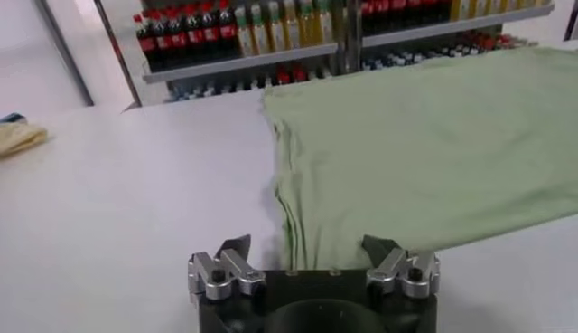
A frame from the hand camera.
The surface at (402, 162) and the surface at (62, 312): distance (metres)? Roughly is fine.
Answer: approximately 0.34 m
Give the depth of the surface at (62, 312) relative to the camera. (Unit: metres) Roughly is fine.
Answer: approximately 0.23 m
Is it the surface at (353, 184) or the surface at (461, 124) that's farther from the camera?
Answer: the surface at (461, 124)
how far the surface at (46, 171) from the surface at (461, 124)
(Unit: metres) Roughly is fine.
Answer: approximately 0.59 m
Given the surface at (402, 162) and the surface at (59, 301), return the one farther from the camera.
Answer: the surface at (402, 162)
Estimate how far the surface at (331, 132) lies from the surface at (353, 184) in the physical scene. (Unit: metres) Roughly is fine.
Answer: approximately 0.12 m
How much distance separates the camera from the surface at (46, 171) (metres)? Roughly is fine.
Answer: approximately 0.43 m
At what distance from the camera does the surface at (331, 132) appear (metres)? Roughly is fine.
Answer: approximately 0.42 m
